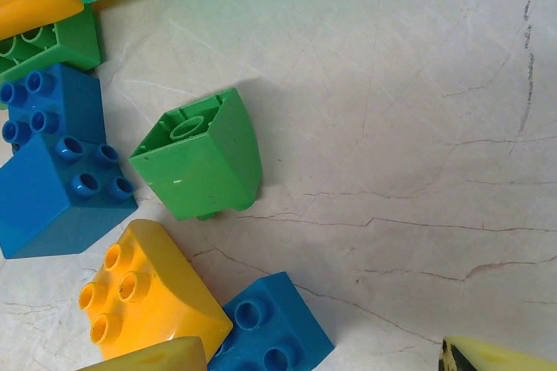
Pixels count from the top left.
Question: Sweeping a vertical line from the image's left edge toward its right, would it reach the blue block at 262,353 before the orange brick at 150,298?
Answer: No

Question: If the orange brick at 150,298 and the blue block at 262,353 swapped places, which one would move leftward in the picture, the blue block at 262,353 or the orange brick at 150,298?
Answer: The blue block

